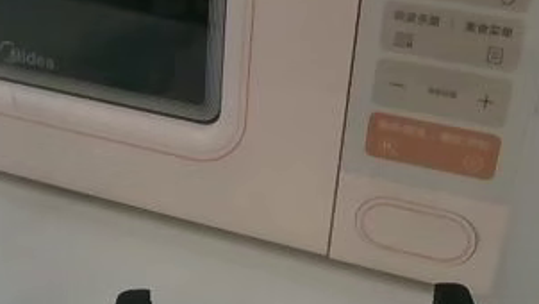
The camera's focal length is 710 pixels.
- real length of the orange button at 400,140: 5.8 cm
